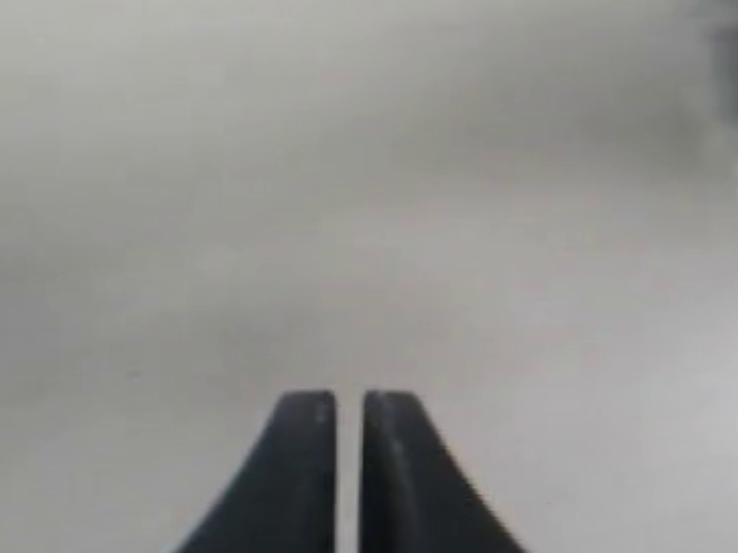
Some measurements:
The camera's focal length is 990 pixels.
Which is farther from the spot the photo was taken from, the spot at pixel (641,140) or the spot at pixel (262,339)?
The spot at pixel (641,140).
Compute the depth of the spot at pixel (189,90) in camera coordinates.
431 mm.
What distance is the spot at pixel (191,146) from the camera at?
417 mm.
